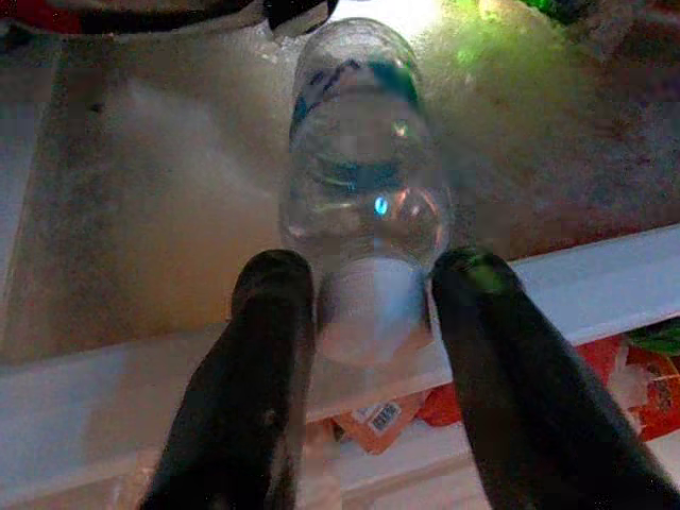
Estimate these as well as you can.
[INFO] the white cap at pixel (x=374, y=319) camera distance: 9.4 cm
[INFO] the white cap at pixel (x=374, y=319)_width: 2.4 cm
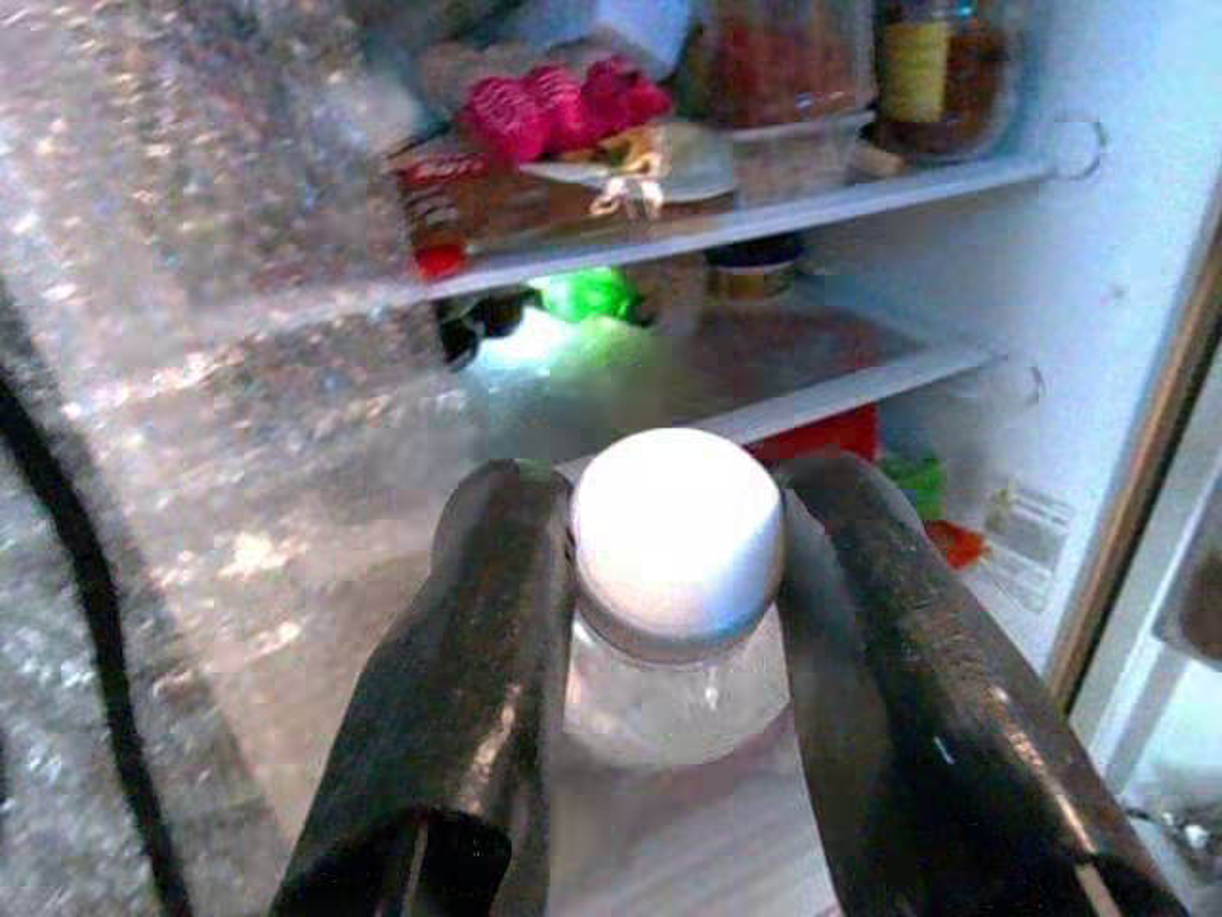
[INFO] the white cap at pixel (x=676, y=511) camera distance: 9.0 cm
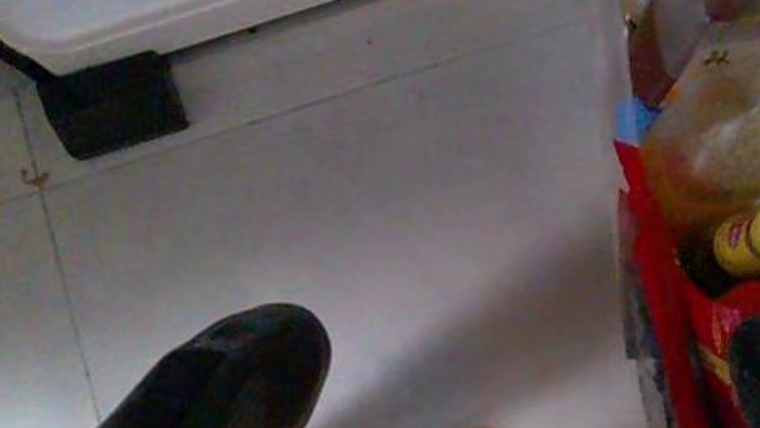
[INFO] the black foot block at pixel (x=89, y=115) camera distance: 60.3 cm
